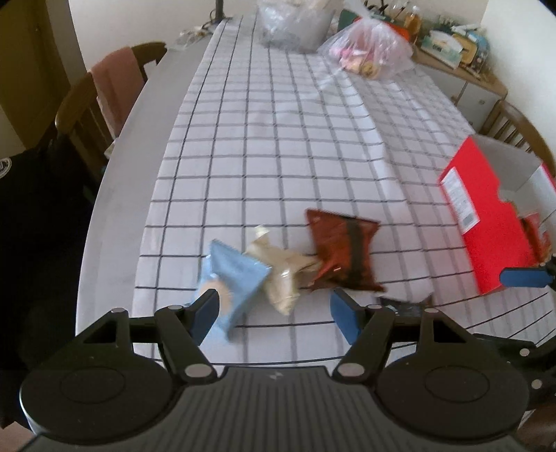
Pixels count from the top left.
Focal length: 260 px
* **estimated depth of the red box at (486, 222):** 265 millimetres.
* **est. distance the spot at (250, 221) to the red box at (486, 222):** 317 millimetres.
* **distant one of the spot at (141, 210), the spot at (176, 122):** The spot at (176, 122).
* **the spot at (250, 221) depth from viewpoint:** 305 millimetres.
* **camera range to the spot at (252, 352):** 232 millimetres.
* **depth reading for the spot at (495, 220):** 247 millimetres.
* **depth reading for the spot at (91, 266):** 258 millimetres.
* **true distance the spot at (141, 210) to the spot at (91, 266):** 97 millimetres.
